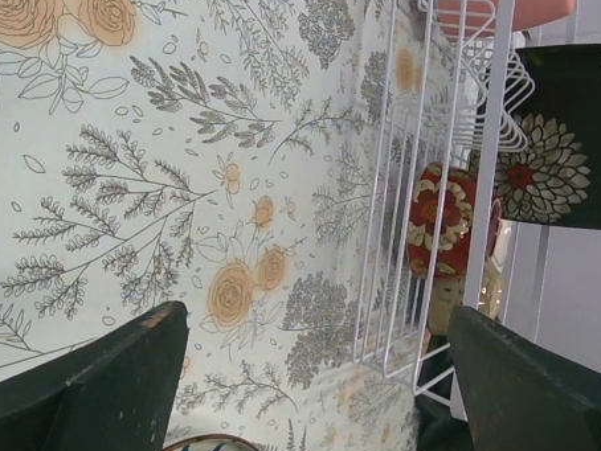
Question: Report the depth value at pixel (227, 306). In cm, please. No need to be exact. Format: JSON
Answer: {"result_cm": 31}

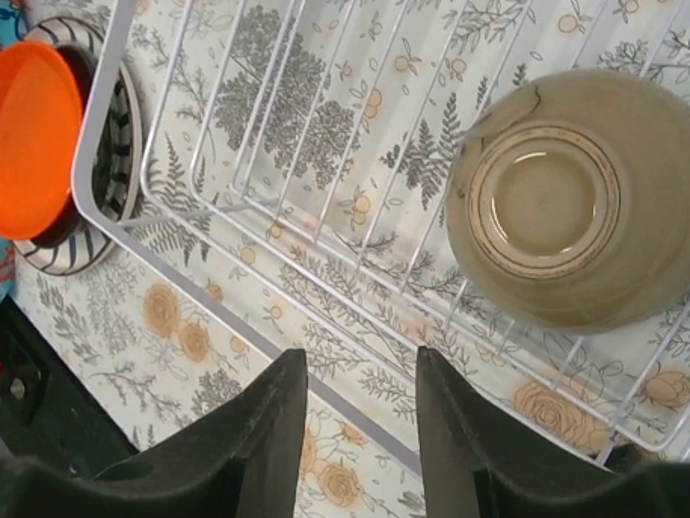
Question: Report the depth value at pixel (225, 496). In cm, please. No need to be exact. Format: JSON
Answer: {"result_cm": 7}

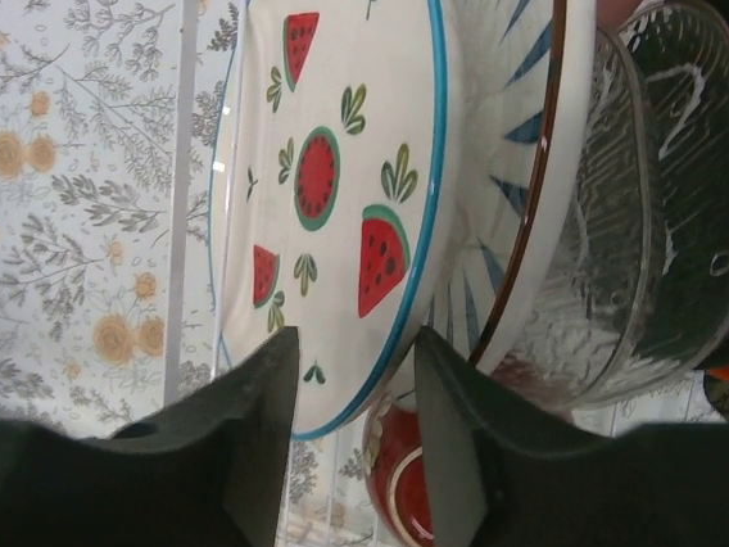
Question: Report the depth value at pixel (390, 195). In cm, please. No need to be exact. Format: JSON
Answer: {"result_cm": 15}

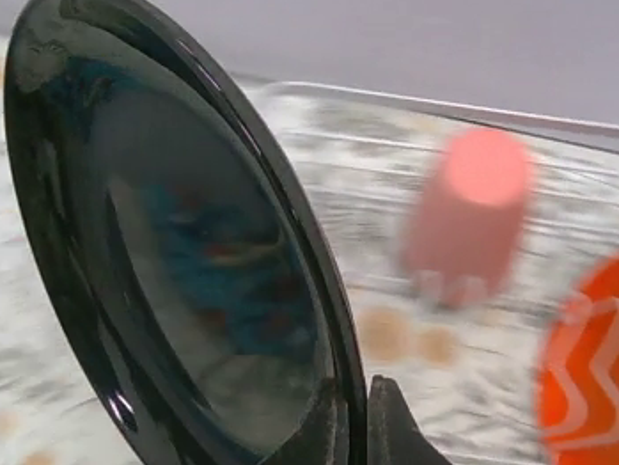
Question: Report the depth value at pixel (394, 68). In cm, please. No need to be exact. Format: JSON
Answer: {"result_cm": 55}

